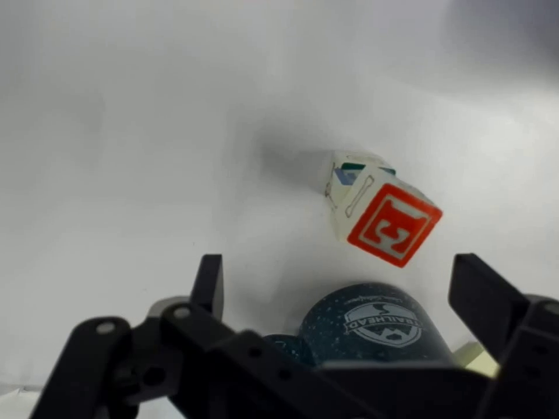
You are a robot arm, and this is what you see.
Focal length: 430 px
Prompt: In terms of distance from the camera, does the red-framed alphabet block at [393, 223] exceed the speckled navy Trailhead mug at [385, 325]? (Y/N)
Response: N

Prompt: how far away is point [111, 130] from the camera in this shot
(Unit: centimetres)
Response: Estimated at 24.7 cm.

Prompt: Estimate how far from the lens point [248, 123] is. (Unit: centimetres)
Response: Maybe 25.0 cm.

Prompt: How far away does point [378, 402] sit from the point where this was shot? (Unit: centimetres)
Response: Estimated at 8.6 cm.

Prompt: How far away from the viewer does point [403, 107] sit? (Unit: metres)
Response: It's 0.252 m away.

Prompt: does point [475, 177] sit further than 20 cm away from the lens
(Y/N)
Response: Y

